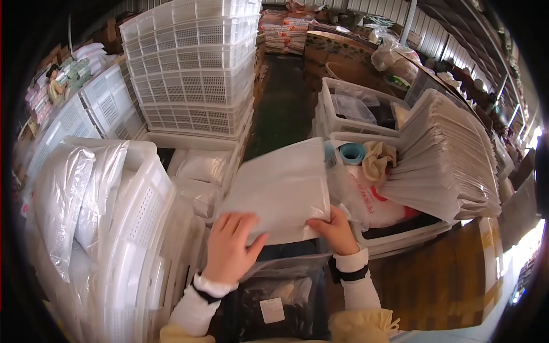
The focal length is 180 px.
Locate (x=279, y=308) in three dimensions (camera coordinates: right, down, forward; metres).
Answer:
(-0.003, 0.304, 0.317)

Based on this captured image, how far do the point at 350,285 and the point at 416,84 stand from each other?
4.259 ft

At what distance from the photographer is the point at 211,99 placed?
66.0cm

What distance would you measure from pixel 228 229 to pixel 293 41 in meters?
3.80

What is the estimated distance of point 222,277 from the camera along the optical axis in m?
0.22

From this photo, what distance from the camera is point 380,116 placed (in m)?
0.72

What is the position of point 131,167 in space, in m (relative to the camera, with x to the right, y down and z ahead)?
(-0.258, -0.014, 0.223)

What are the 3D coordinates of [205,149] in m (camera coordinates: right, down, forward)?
(-0.377, -0.127, 0.813)

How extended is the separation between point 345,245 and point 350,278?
0.09 m

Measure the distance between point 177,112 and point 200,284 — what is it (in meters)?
0.80

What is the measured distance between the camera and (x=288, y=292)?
340 mm

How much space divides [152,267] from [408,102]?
146.5cm

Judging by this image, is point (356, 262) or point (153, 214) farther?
point (356, 262)

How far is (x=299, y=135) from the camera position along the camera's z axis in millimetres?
1405

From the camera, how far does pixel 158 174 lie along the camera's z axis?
0.24 m

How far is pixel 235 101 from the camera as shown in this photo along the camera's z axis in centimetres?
69.5

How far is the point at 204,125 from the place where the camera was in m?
0.78

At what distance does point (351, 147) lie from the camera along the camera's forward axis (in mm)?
545

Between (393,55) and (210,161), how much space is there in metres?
1.56
